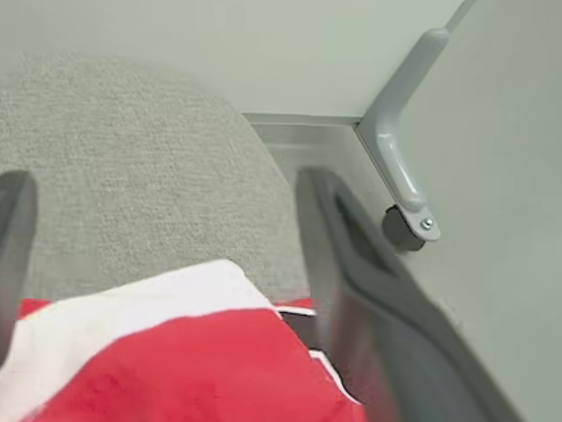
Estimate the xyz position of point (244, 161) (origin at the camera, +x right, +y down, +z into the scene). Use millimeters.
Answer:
(-21, -29, 379)

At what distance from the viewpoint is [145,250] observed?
295 mm

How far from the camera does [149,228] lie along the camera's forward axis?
306 mm

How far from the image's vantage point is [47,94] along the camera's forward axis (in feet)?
1.110

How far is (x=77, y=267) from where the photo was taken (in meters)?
0.271

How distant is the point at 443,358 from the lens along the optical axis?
8.0 centimetres

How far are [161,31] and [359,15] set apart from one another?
0.257m

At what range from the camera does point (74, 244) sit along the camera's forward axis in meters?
0.279

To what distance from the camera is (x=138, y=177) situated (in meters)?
0.327

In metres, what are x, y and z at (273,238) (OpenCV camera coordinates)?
(-0.004, 0.013, 0.344)

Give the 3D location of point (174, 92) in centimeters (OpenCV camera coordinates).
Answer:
(-6.4, -7.3, 39.4)

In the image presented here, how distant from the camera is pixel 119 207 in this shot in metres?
0.306

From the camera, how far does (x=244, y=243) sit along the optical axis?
1.085ft
